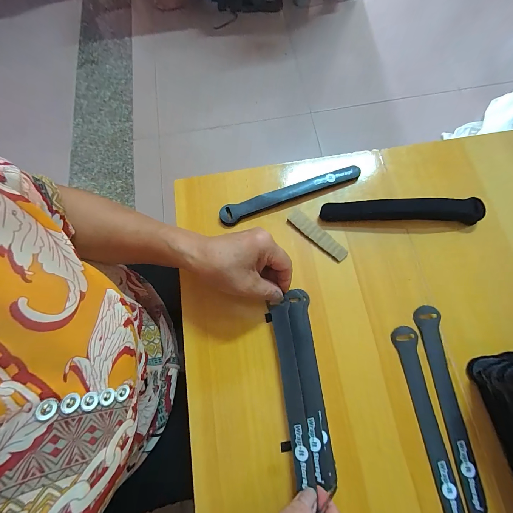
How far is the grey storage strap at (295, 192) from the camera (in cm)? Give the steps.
Opposite edges: (219, 219), (360, 174)
True span ≈ 19.8 cm
Apparent span = √((360 - 219)² + (219 - 174)²) = 148 px
Focal length ≈ 260 px
Depth = focal length · true span / apparent span = 260 · 19.8 / 148 = 34.8 cm
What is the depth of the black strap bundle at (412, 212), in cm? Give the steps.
Opposite edges: (319, 211), (485, 211)
True span ≈ 21.1 cm
Apparent span = 485 - 319 = 166 px
Depth = focal length · true span / apparent span = 260 · 21.1 / 166 = 33.0 cm
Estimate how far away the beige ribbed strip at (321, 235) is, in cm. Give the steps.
Opposite edges: (289, 211), (344, 258)
True span ≈ 9.3 cm
Apparent span = √((344 - 289)² + (258 - 211)²) = 72 px
Depth = focal length · true span / apparent span = 260 · 9.3 / 72 = 33.6 cm
